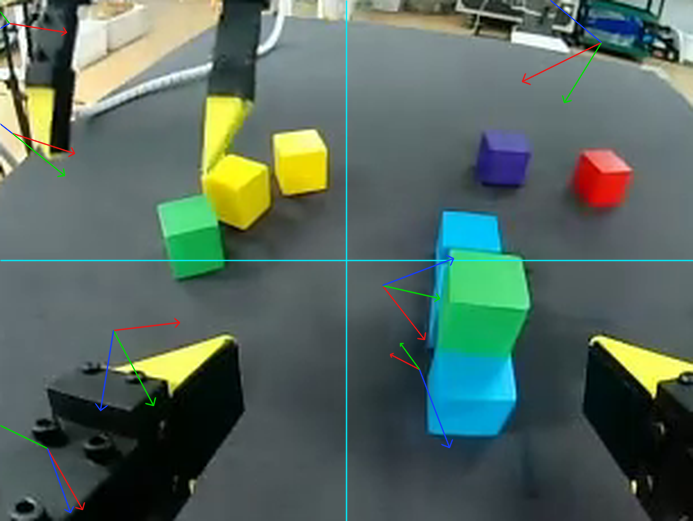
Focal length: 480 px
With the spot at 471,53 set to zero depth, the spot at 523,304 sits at -39.2 cm.
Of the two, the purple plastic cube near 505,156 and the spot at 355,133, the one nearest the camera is the purple plastic cube near 505,156.
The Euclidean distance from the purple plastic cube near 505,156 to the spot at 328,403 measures 21.3 cm.
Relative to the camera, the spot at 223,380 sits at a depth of 10.4 cm.
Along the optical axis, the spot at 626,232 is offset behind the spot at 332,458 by 11.0 cm.
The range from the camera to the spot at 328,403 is 20.0 cm.
